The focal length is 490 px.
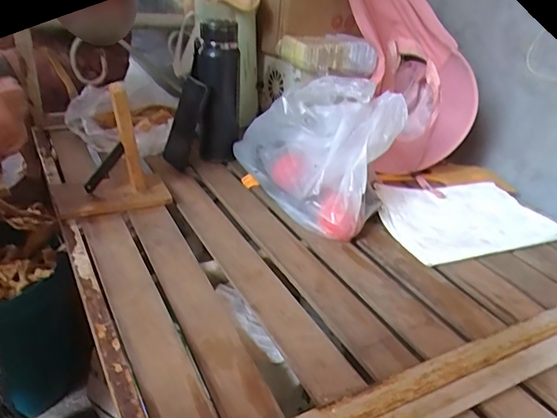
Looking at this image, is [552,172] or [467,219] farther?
[552,172]

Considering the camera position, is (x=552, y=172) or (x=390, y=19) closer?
(x=552, y=172)

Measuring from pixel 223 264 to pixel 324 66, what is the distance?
0.52m

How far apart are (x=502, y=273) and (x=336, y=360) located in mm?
331

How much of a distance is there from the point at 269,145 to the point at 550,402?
0.57 m

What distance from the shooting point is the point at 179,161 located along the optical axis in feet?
3.26

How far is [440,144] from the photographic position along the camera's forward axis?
97.5 centimetres

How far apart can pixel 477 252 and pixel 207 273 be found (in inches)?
16.38

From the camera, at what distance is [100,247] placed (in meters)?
0.68

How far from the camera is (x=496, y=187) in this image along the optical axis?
947 mm

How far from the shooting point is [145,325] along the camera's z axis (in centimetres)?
56.7

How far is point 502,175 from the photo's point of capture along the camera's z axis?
3.551 feet

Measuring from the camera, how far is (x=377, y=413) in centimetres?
48.2

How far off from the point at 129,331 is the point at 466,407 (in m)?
0.37

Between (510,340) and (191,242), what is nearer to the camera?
(510,340)

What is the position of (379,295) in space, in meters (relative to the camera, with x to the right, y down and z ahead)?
(0.135, 0.116, 0.652)

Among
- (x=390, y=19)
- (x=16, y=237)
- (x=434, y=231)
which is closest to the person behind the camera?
(x=434, y=231)

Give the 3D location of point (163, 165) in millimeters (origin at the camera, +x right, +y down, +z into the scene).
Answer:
(-225, -85, 951)

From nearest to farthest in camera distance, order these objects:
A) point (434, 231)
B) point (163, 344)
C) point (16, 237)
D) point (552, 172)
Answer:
point (163, 344)
point (434, 231)
point (16, 237)
point (552, 172)

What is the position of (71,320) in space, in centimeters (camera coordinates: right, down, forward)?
(-33.9, 18.2, 79.7)

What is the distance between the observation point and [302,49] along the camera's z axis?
101.9 centimetres

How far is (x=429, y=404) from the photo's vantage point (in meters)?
0.50

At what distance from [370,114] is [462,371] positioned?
1.343ft
